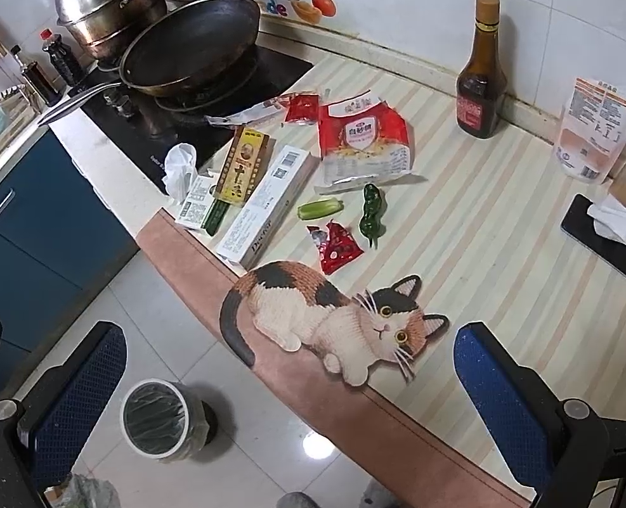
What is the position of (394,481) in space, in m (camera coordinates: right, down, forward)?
(0.099, 0.274, 0.405)

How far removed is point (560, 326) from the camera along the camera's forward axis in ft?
1.44

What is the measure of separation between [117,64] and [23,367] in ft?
4.70

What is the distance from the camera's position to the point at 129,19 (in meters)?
0.79

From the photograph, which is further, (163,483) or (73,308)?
(73,308)

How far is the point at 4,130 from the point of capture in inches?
36.89

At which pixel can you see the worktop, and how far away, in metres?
[484, 227], 0.524 metres

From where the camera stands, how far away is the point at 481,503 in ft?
1.20

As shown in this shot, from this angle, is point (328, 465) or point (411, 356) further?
point (328, 465)

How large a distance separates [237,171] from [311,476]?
38.62 inches

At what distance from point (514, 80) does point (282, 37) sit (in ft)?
1.86

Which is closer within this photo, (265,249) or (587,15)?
(587,15)

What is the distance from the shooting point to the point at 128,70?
0.69 metres

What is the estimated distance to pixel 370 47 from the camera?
689mm

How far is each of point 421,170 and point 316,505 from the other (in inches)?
41.46

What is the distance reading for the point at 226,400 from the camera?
50.18 inches

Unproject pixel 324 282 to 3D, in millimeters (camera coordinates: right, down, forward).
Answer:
(16, 39, 544)

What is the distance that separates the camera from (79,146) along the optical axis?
2.753 ft
